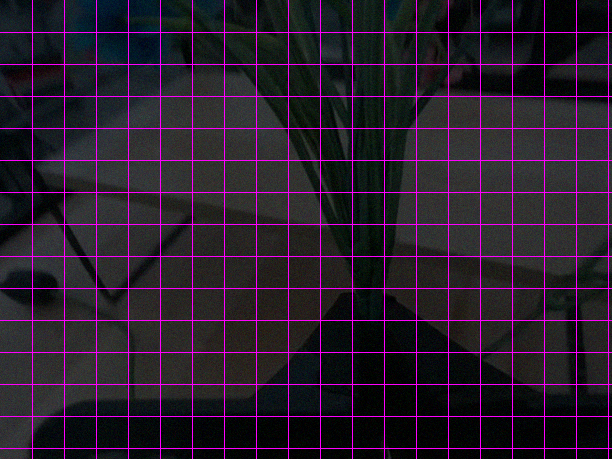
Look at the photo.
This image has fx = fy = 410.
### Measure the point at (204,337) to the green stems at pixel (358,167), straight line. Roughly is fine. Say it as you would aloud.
Three hundred three millimetres.

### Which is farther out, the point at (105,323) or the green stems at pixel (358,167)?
The point at (105,323).

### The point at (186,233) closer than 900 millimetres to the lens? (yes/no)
Yes.

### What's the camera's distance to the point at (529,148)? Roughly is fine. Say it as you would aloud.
Two hundred seventy-one millimetres.

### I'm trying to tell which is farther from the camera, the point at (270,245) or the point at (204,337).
The point at (270,245).

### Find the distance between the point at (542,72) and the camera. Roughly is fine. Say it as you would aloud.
Six hundred five millimetres.

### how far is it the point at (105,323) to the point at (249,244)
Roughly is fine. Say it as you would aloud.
One hundred fifty-six millimetres.

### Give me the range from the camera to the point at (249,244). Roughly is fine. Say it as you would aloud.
Four hundred forty-seven millimetres.

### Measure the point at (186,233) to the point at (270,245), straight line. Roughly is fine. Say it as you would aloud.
One hundred one millimetres.

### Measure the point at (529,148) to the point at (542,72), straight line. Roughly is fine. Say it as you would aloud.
Four hundred thirty-two millimetres.

